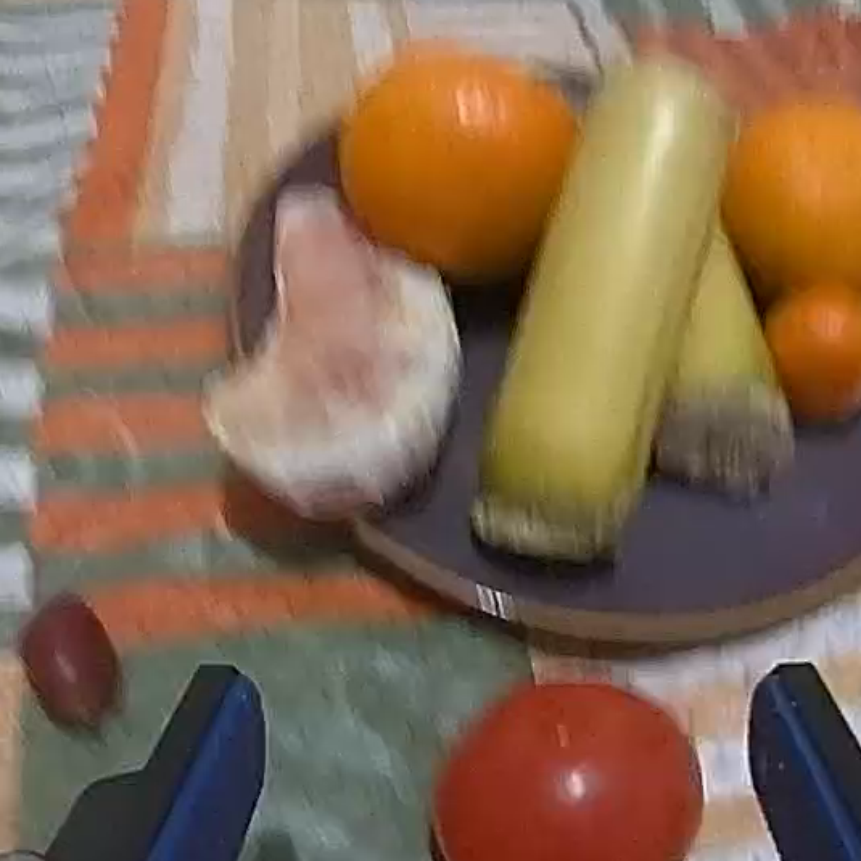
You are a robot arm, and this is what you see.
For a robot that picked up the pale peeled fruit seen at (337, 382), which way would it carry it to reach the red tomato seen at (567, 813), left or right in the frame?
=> Right.
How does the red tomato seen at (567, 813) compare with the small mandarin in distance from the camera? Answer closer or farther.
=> Closer.
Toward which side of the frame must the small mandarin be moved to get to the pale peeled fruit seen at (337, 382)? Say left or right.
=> Left.
